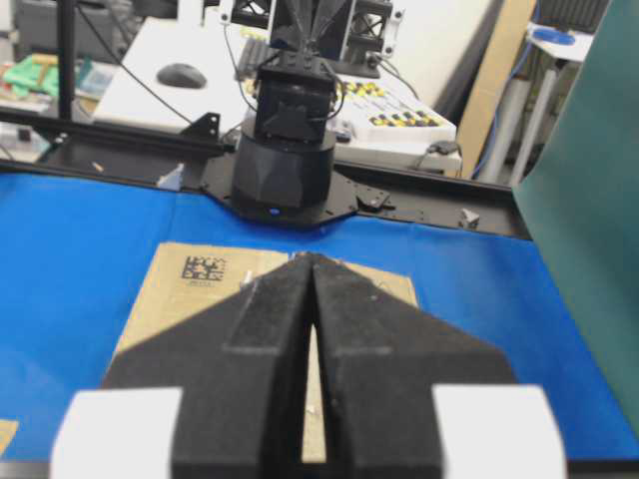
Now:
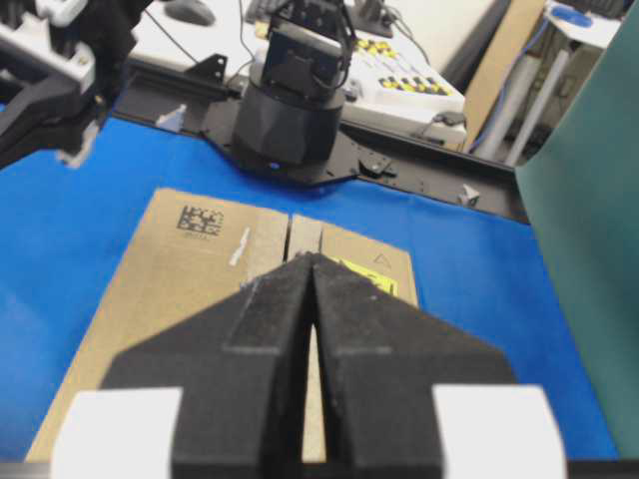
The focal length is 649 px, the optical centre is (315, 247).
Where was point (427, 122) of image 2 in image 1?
[422, 153]
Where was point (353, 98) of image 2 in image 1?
[347, 139]
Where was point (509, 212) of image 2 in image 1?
[511, 230]
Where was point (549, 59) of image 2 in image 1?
[538, 80]
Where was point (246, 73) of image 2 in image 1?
[238, 127]
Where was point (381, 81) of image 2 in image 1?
[372, 120]
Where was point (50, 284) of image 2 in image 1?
[67, 347]
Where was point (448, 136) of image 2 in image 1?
[444, 164]
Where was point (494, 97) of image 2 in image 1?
[489, 123]
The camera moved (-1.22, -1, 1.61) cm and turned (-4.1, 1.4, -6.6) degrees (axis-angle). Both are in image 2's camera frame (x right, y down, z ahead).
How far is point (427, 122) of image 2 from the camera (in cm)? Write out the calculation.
Match in image 1: (422, 153)
Lens distortion: small
Without the rotation = (422, 153) rotated by (4.1, -1.4, 6.6) degrees = (420, 118)
Disparity in x = 420 − 427 = -7 px, too small to triangulate
Estimated depth ≈ 118.6 cm
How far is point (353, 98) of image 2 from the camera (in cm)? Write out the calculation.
Match in image 1: (347, 139)
Lens distortion: small
Without the rotation = (347, 139) rotated by (4.1, -1.4, 6.6) degrees = (347, 94)
Disparity in x = 347 − 353 = -6 px, too small to triangulate
Estimated depth ≈ 117.1 cm
